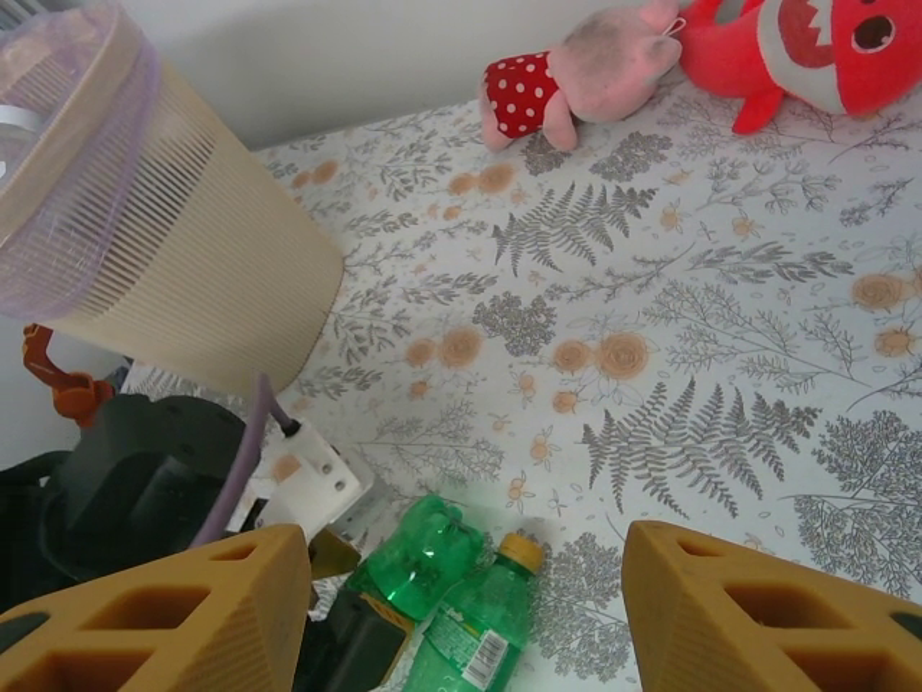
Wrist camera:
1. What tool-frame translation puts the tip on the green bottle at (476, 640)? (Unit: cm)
right 0.8cm / down 24.4cm / forward 16.1cm
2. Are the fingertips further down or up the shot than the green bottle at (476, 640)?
up
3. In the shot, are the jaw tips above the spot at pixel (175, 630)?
yes
